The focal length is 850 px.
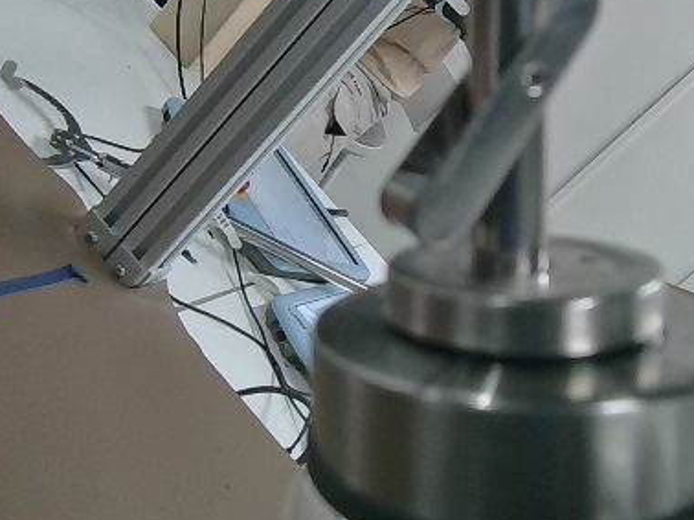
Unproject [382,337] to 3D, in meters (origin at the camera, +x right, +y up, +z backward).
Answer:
(0.010, -0.021, -0.233)

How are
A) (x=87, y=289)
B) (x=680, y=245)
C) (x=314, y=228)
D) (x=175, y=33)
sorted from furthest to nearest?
(x=680, y=245) > (x=175, y=33) > (x=314, y=228) > (x=87, y=289)

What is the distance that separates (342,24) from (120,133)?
0.55 meters

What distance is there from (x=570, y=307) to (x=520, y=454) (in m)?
0.04

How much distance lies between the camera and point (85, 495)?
0.49m

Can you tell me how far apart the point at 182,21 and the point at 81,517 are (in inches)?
38.02

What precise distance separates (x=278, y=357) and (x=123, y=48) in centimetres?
54.2

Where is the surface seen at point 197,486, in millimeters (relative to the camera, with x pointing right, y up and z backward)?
(-94, -143, -549)

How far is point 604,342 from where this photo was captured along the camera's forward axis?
0.718 feet

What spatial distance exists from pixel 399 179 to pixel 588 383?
75mm

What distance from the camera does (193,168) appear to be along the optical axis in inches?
23.51

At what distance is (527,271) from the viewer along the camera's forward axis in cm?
22.5

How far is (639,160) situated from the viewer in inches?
90.80

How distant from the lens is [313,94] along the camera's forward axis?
0.56 m

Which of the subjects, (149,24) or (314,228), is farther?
(149,24)

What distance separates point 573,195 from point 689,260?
369mm

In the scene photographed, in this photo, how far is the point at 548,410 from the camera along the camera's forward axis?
19.9 cm

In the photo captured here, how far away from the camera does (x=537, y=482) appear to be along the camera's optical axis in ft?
0.65

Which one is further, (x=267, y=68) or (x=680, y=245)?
(x=680, y=245)

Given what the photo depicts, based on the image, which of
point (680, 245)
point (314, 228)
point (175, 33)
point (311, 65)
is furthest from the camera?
point (680, 245)

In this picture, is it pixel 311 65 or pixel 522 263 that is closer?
pixel 522 263

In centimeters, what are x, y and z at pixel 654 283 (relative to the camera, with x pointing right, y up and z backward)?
(8.6, -0.7, -23.0)

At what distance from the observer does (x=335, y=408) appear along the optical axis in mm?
228
